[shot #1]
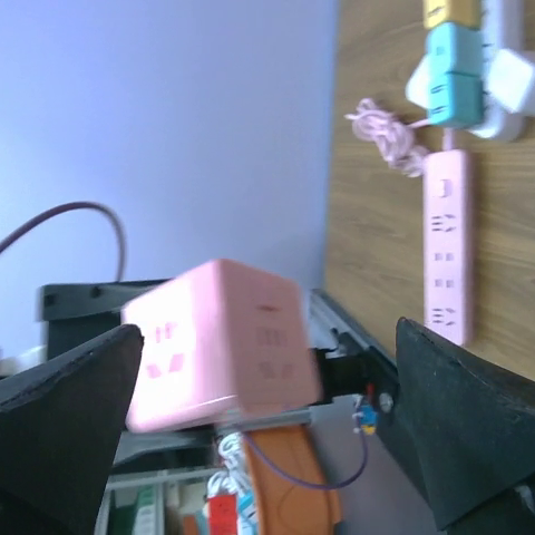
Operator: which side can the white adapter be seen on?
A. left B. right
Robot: B
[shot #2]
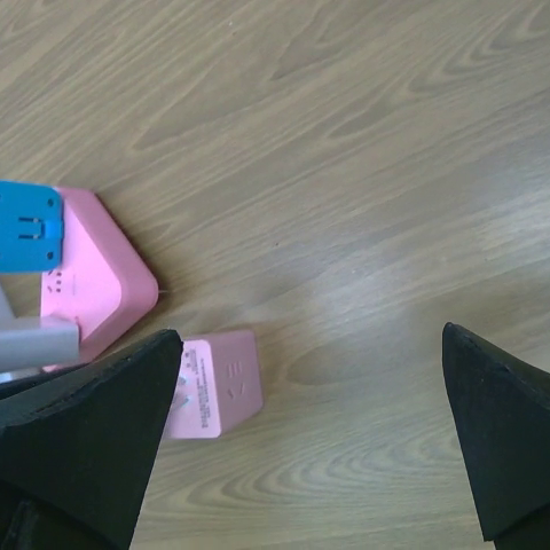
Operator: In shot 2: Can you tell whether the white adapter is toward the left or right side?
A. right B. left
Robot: B
